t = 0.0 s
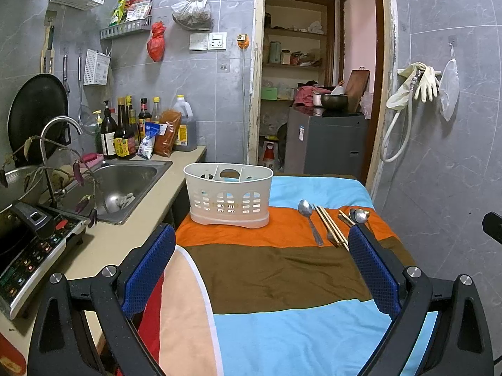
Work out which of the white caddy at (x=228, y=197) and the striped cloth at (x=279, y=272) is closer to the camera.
The striped cloth sits closer.

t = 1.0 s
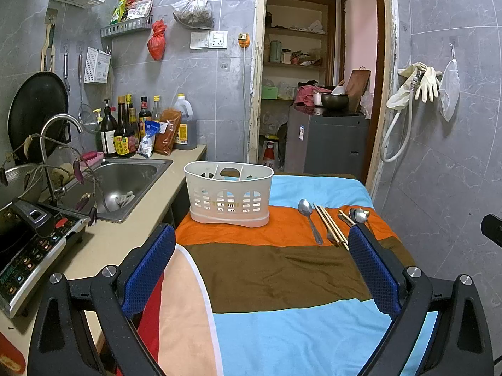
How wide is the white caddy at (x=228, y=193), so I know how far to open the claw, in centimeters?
It measures about 17.7 centimeters.

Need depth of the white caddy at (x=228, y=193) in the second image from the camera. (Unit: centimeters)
That's 43.5 centimeters.

